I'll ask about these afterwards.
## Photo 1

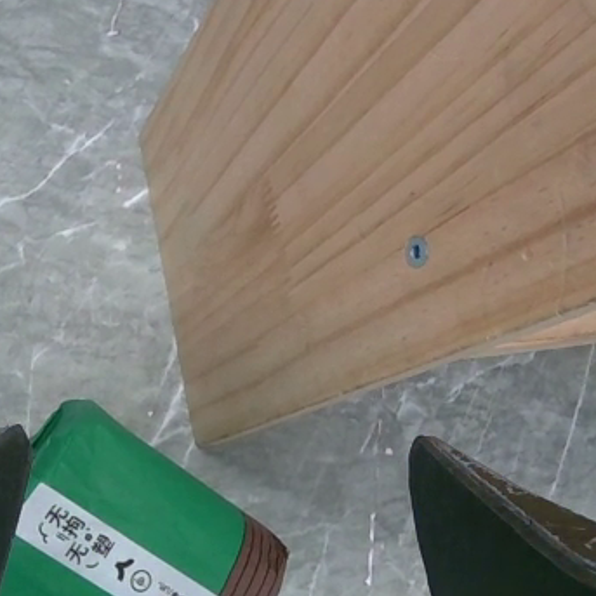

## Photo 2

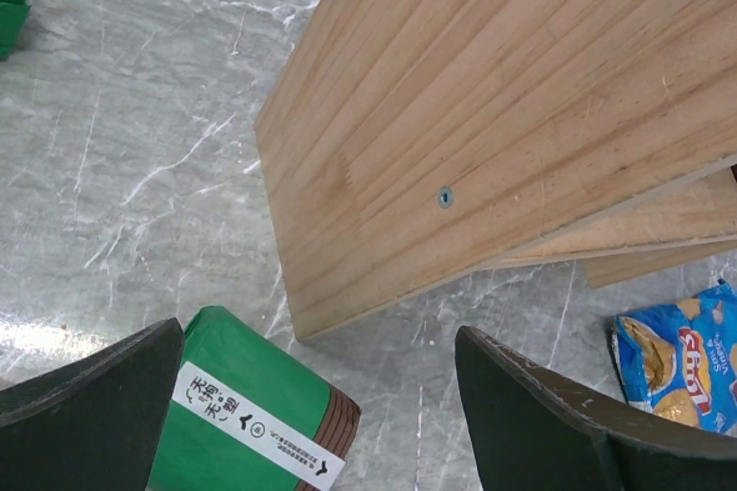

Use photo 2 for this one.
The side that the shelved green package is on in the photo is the left.
